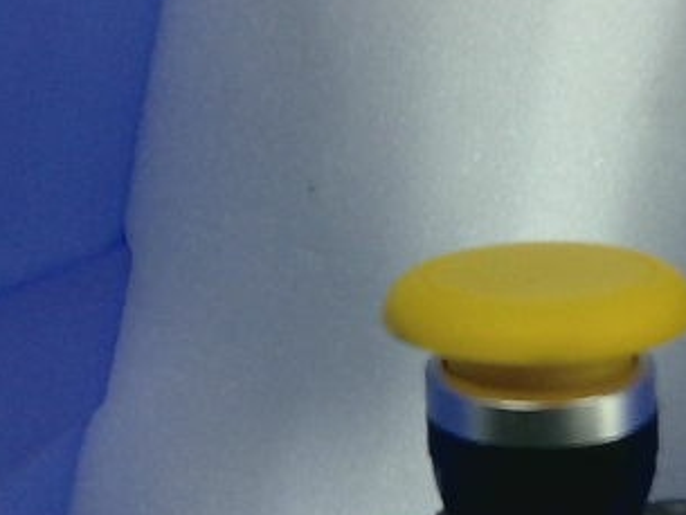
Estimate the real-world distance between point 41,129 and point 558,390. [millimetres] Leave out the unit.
86
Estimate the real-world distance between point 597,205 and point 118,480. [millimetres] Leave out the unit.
109
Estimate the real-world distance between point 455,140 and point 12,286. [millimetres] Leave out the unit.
84
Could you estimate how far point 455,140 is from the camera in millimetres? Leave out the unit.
201
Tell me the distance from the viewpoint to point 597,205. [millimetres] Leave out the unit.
199
